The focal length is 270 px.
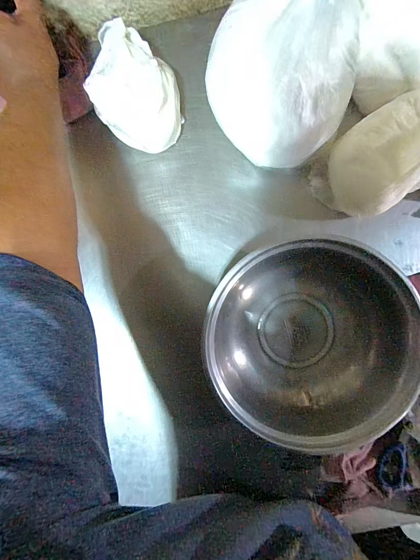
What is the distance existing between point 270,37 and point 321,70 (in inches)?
2.40

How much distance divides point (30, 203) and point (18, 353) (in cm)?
12.6

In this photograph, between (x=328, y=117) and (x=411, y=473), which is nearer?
(x=328, y=117)

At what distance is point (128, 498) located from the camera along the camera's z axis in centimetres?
45.3

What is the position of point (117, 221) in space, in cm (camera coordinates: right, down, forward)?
(-14.8, -9.4, 42.8)

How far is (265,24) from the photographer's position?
25.9 cm

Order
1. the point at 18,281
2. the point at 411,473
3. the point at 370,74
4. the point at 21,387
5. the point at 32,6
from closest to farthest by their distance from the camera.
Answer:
the point at 21,387, the point at 18,281, the point at 32,6, the point at 370,74, the point at 411,473

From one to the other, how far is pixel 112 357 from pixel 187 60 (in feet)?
1.68

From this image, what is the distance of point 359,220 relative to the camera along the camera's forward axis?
40.7cm

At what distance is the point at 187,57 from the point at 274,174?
0.832ft

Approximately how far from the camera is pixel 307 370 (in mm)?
422

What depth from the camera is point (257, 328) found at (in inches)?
16.84

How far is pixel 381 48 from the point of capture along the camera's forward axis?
0.34 m

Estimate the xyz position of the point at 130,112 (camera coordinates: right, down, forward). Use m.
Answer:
(-0.102, -0.212, 0.339)

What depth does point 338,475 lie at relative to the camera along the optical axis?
0.40m

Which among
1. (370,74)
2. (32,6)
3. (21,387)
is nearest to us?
(21,387)

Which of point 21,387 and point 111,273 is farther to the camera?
point 111,273

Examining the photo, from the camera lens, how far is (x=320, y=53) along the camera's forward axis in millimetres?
256

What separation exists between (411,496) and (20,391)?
0.56 meters

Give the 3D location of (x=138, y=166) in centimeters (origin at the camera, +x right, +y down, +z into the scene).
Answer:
(-11.2, -17.8, 41.8)

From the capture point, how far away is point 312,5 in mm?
226

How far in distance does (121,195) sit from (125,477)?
1.540 ft

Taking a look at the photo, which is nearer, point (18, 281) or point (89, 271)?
point (18, 281)
